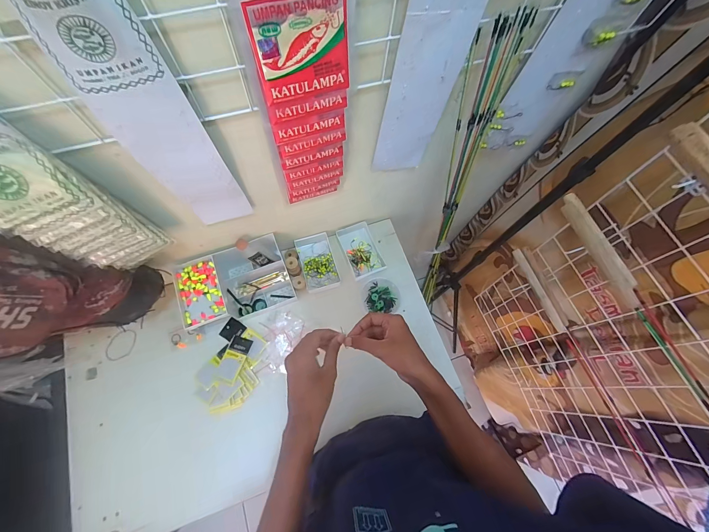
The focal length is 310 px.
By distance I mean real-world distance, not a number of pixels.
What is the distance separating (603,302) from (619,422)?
0.789ft

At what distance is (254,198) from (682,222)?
2.374 feet

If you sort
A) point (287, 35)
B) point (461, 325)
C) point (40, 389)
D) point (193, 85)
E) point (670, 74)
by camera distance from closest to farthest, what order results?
point (287, 35), point (193, 85), point (670, 74), point (40, 389), point (461, 325)

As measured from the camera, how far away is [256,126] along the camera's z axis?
41.8cm

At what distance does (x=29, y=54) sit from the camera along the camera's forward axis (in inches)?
10.69

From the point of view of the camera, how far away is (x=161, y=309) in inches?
29.09

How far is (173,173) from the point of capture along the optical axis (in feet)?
1.384

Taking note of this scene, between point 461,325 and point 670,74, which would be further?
point 461,325

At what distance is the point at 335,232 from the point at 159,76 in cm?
49.9

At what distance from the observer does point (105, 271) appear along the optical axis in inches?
19.31

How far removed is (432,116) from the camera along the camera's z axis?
1.581 feet

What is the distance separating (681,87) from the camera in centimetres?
34.7

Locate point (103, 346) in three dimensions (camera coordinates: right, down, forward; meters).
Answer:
(-0.569, 0.183, 0.692)

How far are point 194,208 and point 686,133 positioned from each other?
65.9 centimetres

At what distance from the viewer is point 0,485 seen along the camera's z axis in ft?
2.031

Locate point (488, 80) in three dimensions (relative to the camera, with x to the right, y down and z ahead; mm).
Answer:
(195, -271, 444)

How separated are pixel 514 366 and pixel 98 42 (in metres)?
1.078

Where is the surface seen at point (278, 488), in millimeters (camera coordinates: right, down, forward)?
(-93, 273, 373)

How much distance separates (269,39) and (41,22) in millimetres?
176

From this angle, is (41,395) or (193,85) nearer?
(193,85)

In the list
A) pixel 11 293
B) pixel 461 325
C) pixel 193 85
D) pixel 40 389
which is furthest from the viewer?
pixel 461 325

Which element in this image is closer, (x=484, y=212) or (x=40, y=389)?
(x=40, y=389)

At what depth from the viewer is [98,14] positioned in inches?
9.51
